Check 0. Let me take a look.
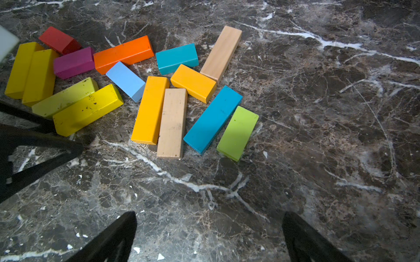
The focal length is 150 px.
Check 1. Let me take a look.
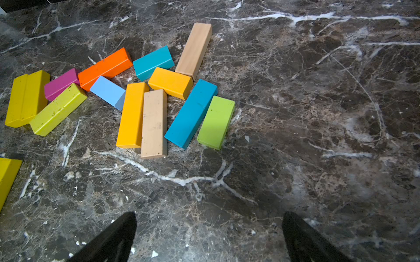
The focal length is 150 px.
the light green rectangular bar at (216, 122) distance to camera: 183mm
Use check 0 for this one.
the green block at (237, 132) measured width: 30mm
